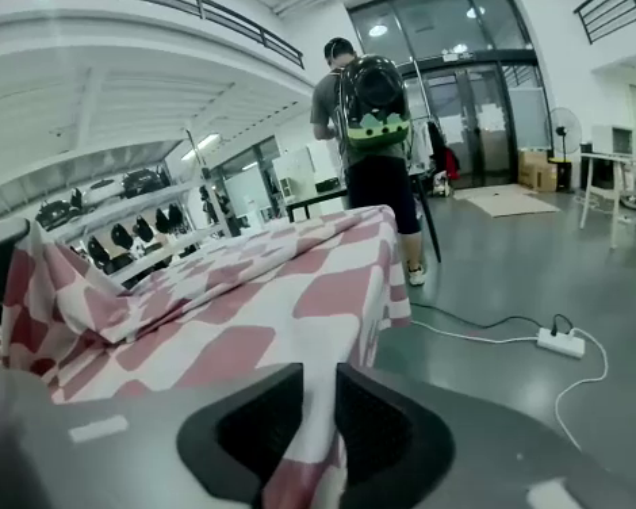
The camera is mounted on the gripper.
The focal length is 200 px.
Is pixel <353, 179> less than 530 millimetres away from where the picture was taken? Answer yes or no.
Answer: no
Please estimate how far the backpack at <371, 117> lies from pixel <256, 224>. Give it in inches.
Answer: 205.4 inches
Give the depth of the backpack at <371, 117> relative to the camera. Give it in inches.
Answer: 30.8 inches
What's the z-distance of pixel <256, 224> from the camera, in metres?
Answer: 5.615 metres
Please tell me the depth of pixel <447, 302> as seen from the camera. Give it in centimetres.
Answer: 108.6 centimetres
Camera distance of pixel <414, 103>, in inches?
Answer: 128.8 inches
